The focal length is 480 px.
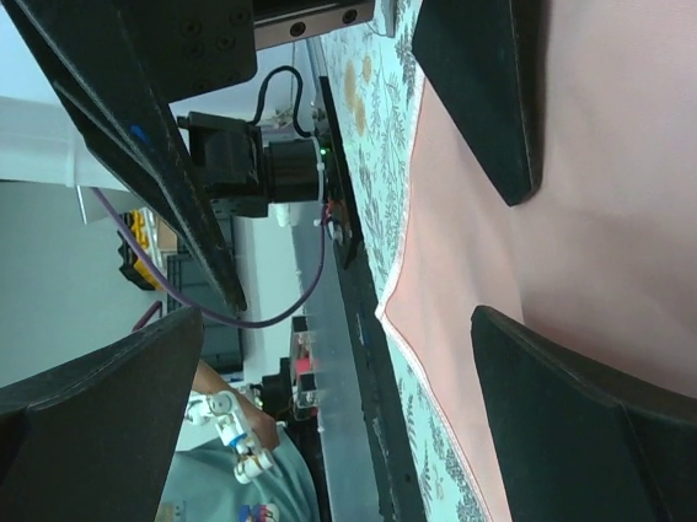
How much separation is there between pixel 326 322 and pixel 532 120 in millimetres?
516

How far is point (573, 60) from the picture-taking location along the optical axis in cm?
13.0

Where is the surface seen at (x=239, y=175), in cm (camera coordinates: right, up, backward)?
(-9.5, 7.4, -41.5)

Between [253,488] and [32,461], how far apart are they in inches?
41.61

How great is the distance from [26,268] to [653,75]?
3.091 meters

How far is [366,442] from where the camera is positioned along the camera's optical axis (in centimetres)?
44.3

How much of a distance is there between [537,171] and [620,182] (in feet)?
0.108

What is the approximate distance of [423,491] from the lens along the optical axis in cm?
29.4

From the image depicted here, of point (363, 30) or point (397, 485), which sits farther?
point (397, 485)

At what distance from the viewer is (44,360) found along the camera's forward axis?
243.2 centimetres

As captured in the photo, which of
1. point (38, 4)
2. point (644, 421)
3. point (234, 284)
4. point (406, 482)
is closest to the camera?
point (644, 421)

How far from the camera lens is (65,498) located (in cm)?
7.5

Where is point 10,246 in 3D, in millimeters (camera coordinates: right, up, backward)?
(-1880, 82, -2623)

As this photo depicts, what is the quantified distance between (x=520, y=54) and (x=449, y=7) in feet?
0.104

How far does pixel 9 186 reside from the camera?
275.3 cm

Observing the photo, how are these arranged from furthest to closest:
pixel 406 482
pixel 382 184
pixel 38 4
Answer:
1. pixel 406 482
2. pixel 382 184
3. pixel 38 4

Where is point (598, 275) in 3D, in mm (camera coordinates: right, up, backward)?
(66, -4, -128)

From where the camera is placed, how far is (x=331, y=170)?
17.83 inches

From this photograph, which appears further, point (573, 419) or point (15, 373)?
point (15, 373)

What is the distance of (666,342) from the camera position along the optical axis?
0.108 metres

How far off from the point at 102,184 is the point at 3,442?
369 mm

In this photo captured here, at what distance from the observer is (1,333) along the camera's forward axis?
245.5 cm

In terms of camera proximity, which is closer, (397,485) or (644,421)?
(644,421)
